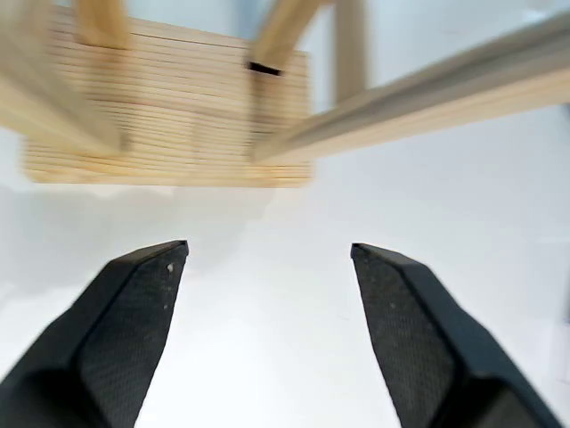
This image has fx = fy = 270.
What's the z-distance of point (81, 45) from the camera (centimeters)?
roughly 17 centimeters
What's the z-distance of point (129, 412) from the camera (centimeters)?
roughly 7 centimeters
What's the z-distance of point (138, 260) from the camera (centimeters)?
roughly 7 centimeters
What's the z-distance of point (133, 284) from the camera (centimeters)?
roughly 7 centimeters
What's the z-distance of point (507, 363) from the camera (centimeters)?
roughly 5 centimeters
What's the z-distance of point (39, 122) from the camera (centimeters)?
roughly 11 centimeters
